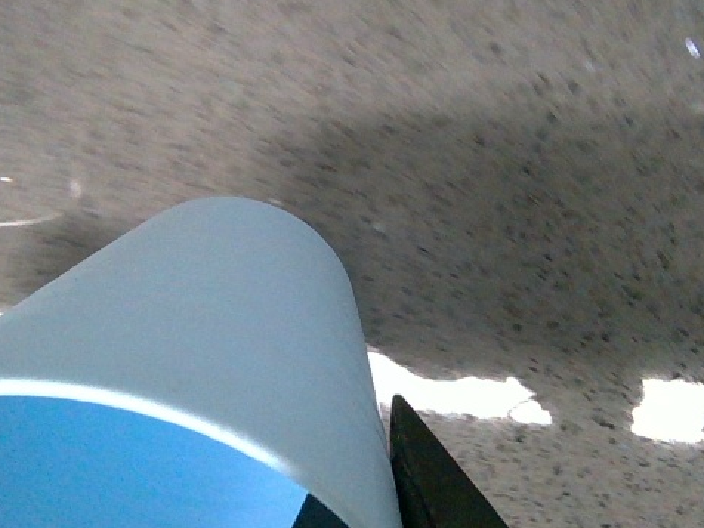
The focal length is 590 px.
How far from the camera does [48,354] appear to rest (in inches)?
2.44

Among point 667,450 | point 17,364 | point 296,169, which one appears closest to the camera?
point 17,364

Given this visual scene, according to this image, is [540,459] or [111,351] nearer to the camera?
[111,351]

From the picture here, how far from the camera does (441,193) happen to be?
176 millimetres

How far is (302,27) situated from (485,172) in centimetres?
7.3

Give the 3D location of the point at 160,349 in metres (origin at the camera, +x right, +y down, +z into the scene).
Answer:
(-0.022, 0.010, 0.067)

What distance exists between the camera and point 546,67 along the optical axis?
0.164 metres

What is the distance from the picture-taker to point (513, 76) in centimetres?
16.7

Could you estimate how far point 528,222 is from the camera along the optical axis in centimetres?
16.9

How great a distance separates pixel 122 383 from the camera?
5.9 centimetres

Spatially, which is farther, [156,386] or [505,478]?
[505,478]

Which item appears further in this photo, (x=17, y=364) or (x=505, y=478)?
(x=505, y=478)

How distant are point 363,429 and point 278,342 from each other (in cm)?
1.7

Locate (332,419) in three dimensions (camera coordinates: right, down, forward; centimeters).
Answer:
(-0.3, 2.0, 7.4)

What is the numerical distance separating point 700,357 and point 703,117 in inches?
2.43

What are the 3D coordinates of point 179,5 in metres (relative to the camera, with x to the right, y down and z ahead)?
(-0.059, -0.088, 0.198)

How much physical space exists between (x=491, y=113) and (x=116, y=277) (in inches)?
4.74

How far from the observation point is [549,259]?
6.63 inches

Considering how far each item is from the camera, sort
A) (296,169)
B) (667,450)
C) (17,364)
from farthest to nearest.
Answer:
(296,169) > (667,450) > (17,364)

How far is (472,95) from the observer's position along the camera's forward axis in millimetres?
171

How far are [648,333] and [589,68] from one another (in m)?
0.072

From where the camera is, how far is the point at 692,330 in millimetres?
159
